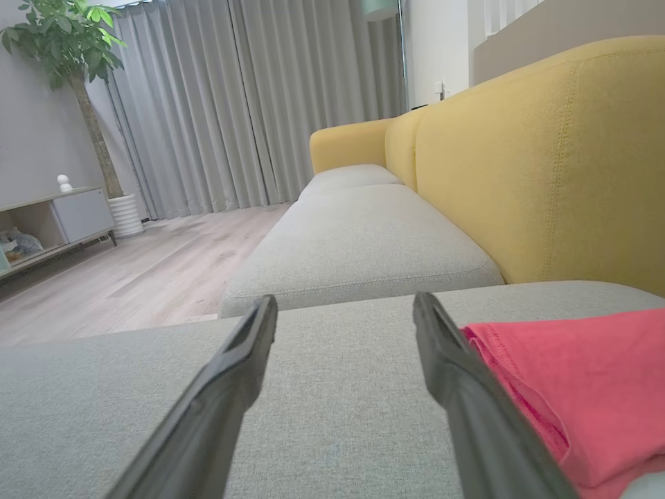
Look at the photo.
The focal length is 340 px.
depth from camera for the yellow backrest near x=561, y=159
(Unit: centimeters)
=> 51.1 centimeters.
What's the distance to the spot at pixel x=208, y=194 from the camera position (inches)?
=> 149.8 inches.
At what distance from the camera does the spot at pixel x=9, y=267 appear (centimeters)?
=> 197.2 centimeters.
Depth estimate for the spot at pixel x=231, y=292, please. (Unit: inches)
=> 26.5 inches.
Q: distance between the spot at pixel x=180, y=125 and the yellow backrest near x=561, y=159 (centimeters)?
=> 381.5 centimeters.
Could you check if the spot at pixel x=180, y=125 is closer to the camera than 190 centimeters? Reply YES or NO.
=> NO.
